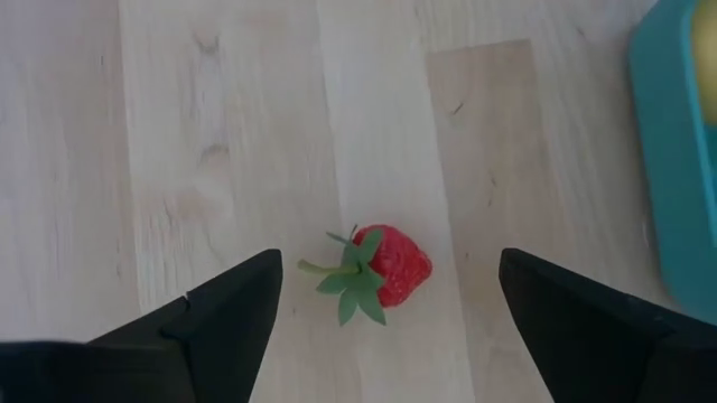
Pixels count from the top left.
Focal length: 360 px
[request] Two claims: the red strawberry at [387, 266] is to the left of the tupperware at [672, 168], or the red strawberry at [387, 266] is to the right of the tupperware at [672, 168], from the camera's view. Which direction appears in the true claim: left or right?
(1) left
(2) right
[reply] (1) left
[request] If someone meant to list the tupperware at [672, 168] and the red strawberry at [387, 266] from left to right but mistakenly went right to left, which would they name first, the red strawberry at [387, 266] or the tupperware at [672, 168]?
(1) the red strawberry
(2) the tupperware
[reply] (2) the tupperware
